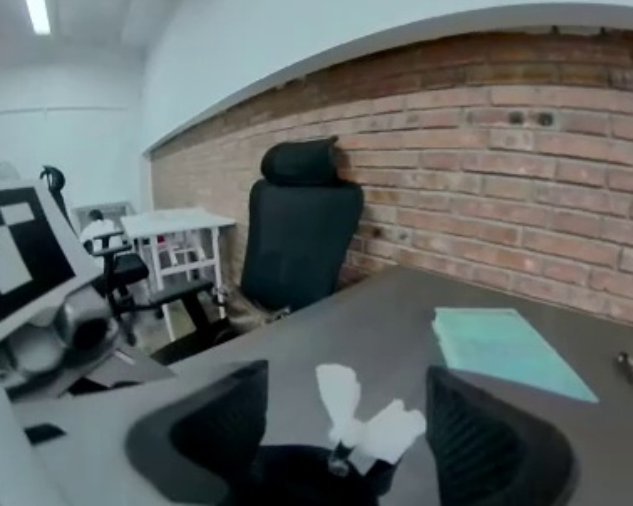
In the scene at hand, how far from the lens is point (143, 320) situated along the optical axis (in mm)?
1650

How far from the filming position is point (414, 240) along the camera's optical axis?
719 millimetres

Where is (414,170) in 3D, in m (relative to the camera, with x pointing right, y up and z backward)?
(0.283, 0.242, -0.675)

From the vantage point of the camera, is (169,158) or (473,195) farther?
(169,158)

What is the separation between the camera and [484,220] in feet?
1.838

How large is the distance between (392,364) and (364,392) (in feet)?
0.244

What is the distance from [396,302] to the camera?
1.755ft

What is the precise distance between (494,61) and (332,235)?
669 millimetres

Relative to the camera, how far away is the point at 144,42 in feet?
8.914

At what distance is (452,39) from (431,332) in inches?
29.57

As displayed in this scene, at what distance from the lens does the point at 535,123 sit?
0.419 meters

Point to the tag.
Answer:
[369,426]

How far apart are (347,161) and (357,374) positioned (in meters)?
0.706

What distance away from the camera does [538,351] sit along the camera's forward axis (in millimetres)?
293

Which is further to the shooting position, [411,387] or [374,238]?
[374,238]

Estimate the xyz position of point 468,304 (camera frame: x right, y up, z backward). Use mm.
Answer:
(342, -121, -510)

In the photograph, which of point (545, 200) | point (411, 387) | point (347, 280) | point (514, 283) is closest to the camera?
point (411, 387)

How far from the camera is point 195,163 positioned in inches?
74.52
